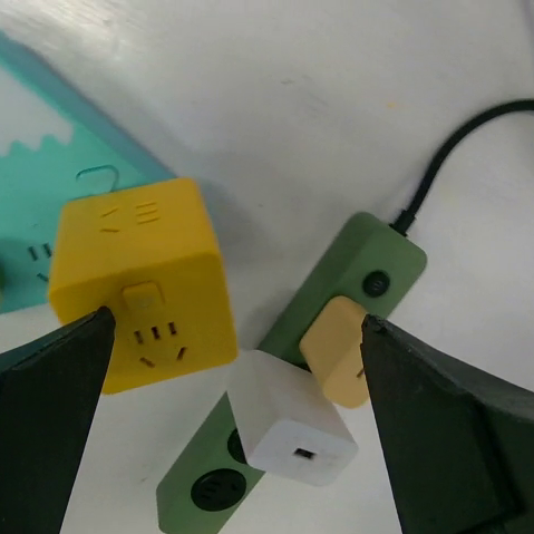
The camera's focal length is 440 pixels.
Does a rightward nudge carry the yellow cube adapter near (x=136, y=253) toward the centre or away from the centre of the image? toward the centre
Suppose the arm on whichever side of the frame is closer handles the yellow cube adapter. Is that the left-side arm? yes
